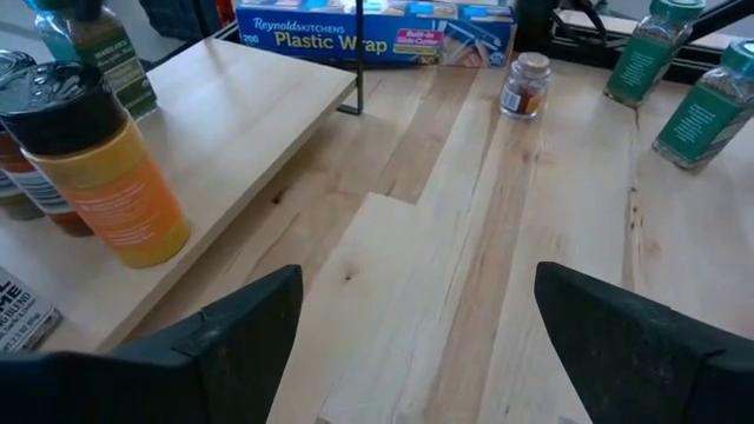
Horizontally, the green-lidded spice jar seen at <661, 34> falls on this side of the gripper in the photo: right
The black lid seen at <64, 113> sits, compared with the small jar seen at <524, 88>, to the left in the photo.
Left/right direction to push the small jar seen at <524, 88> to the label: right.
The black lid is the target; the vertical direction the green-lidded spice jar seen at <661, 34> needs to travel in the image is down.
